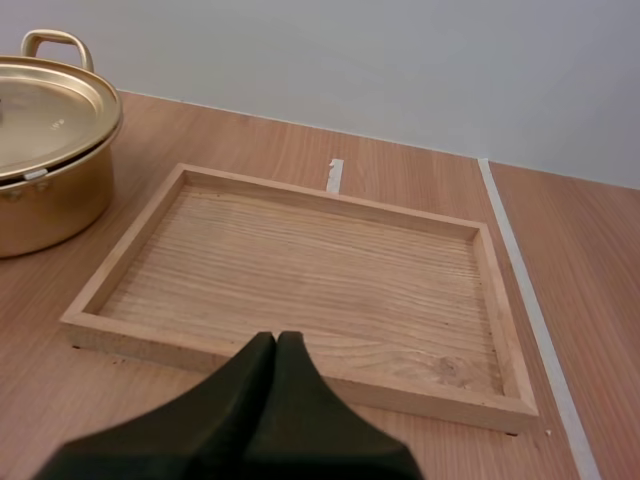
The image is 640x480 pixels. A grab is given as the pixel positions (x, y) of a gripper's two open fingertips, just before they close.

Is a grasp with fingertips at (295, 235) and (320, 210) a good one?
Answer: No

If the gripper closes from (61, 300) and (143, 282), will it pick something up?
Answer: Yes

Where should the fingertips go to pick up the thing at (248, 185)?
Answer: [[321, 225], [339, 191]]

